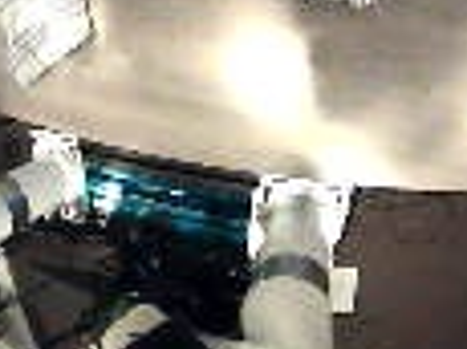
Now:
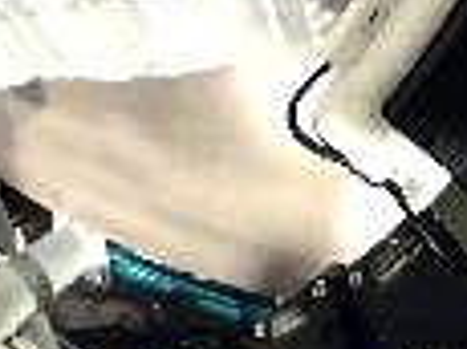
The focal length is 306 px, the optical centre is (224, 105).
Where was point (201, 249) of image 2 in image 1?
[175, 130]
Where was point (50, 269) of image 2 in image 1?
[28, 195]
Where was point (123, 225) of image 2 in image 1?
[104, 121]
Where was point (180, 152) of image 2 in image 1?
[159, 33]
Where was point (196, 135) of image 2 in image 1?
[173, 15]
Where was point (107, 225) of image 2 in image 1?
[88, 125]
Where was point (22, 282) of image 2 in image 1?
out of view
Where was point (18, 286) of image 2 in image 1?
out of view
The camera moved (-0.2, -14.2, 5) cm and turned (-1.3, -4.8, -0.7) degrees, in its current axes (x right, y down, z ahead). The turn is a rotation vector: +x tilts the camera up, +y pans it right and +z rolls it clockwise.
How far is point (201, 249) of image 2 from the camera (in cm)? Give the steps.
In image 1: (175, 130)
Lens distortion: too large to triangulate
Depth by eye: about 32.9 cm
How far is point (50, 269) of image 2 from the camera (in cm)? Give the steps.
In image 1: (28, 195)
Lens distortion: too large to triangulate
Depth by eye: about 42.8 cm
